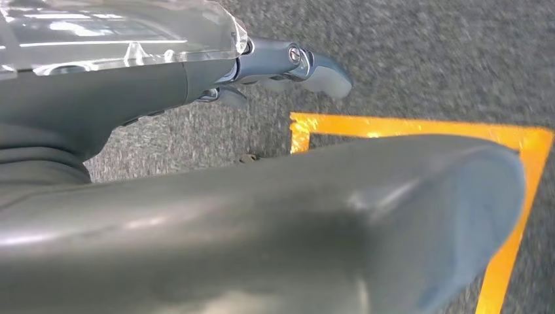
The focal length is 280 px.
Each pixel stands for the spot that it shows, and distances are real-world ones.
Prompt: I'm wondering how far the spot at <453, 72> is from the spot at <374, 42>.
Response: 6.5 cm

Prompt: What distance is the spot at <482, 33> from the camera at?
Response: 20.3 cm

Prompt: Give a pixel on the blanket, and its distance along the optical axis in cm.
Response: not in frame

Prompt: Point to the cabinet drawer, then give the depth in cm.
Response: no cabinet drawer in this image

